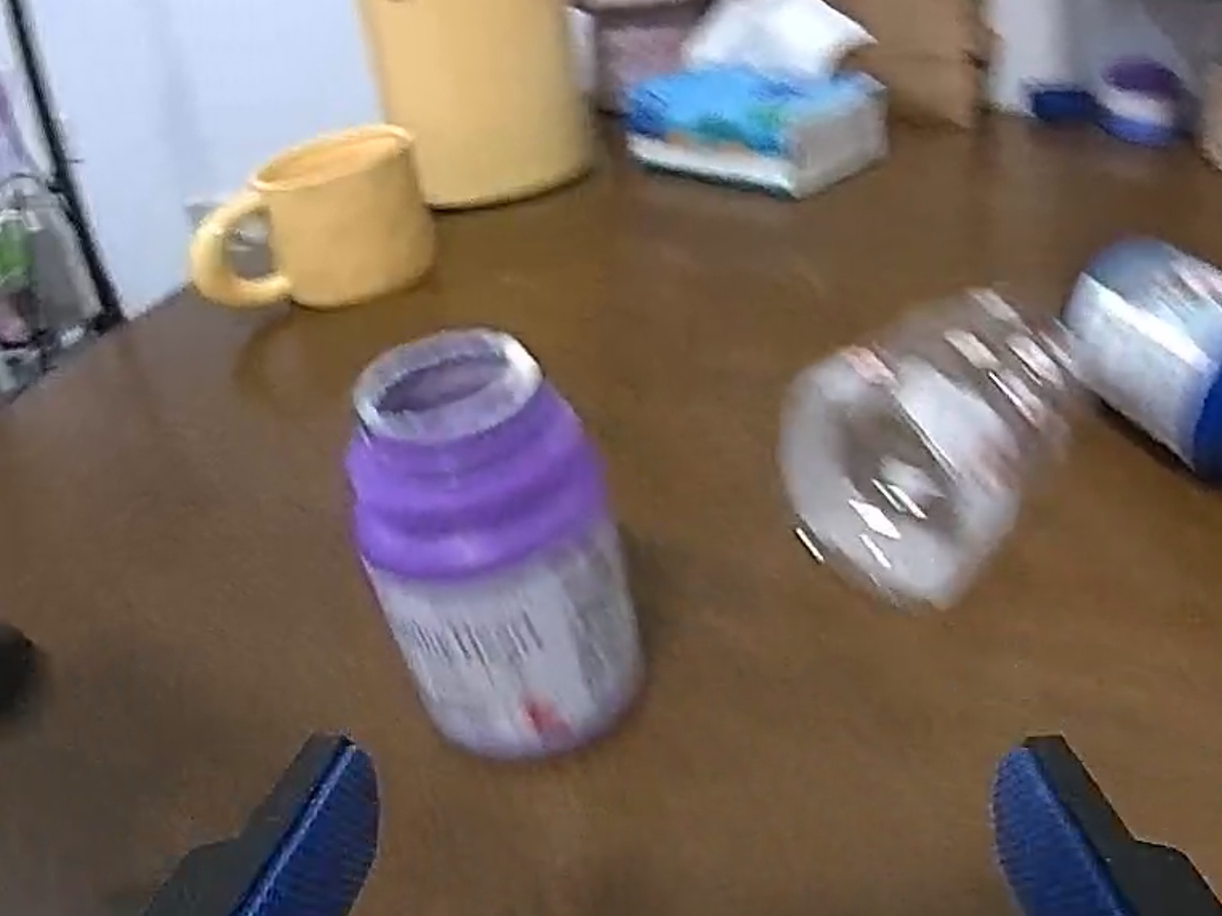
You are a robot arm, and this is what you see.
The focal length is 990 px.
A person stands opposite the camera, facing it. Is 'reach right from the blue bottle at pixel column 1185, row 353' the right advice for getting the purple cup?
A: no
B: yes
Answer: B
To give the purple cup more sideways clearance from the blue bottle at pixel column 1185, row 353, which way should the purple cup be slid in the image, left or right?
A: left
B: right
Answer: A
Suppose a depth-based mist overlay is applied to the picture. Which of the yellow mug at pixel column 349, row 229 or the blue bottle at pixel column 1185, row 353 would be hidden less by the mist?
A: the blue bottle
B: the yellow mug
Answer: A
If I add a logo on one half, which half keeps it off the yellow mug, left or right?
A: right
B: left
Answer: A
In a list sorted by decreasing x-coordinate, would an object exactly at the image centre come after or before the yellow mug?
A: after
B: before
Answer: B
